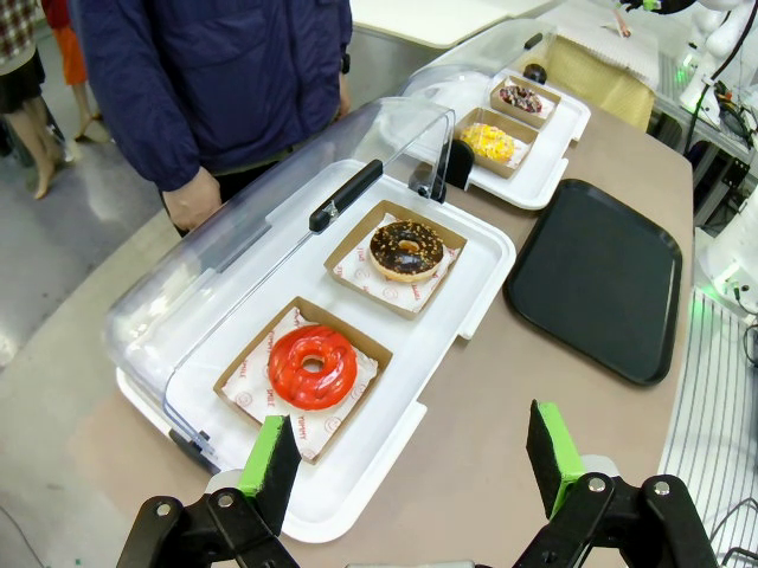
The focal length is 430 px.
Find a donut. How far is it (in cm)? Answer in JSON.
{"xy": [306, 389], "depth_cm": 40.5}
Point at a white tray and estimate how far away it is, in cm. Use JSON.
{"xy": [333, 490], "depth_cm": 38.1}
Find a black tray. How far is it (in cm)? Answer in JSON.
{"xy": [596, 275], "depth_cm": 58.5}
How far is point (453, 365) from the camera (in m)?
0.481
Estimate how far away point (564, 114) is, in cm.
83.3
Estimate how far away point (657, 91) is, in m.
1.357
